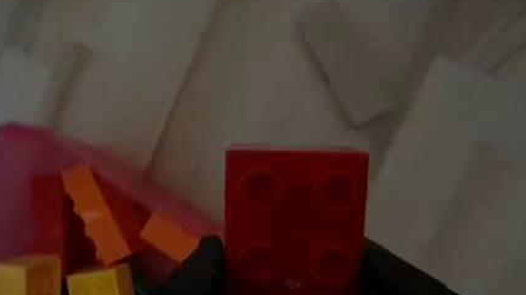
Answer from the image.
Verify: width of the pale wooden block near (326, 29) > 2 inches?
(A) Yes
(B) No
(B) No
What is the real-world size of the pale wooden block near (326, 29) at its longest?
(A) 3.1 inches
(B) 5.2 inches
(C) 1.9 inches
(A) 3.1 inches
